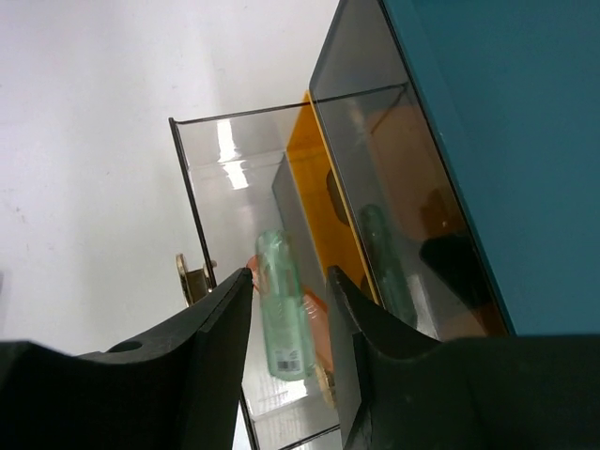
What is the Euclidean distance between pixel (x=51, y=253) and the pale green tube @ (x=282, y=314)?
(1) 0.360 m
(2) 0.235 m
(2) 0.235 m
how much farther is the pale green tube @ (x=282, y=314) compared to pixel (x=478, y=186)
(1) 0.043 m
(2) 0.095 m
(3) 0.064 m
(1) 0.043 m
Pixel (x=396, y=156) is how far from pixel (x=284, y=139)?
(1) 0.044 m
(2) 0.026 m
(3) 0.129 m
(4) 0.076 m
(3) 0.129 m
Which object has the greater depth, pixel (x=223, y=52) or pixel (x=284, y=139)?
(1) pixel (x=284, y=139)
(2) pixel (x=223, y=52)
(2) pixel (x=223, y=52)
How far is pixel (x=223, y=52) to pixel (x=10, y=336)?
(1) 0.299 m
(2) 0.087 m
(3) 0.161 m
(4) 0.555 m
(1) 0.299 m
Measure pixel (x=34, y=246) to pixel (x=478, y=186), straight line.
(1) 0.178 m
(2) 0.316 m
(2) 0.316 m
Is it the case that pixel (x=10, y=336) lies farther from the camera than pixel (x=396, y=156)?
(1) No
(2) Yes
(2) Yes
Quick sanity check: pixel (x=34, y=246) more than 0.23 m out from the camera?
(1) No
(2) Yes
(2) Yes
